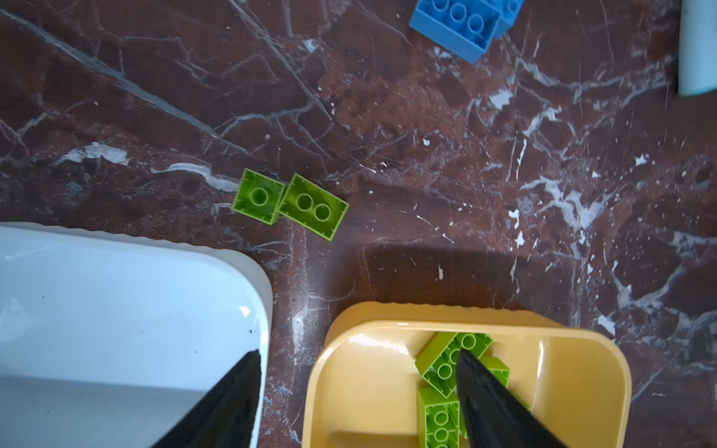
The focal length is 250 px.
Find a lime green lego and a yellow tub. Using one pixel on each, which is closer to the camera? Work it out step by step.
Lime green lego: at (260, 193), depth ~ 19.7 cm
Yellow tub: at (568, 367), depth ~ 22.9 cm
Comparison: 19.7 < 22.9
Closer: lime green lego
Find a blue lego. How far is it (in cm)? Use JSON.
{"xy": [461, 24], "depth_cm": 20.1}
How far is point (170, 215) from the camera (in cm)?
21.0
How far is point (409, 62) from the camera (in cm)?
21.7
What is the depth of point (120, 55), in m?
0.196
